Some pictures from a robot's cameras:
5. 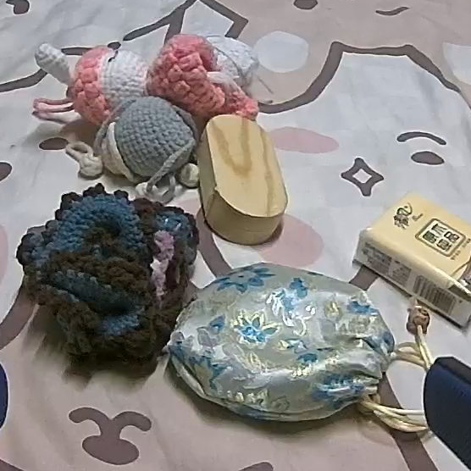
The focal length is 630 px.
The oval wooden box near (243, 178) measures 5.0cm across.
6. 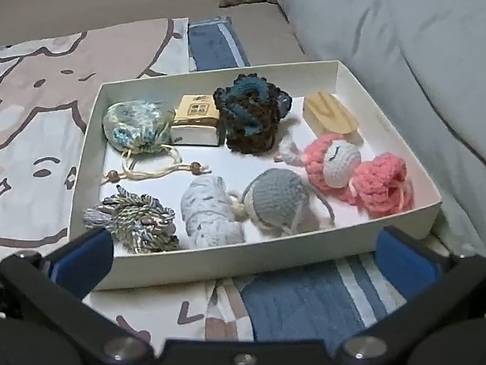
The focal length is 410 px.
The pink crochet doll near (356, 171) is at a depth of 37.5cm.
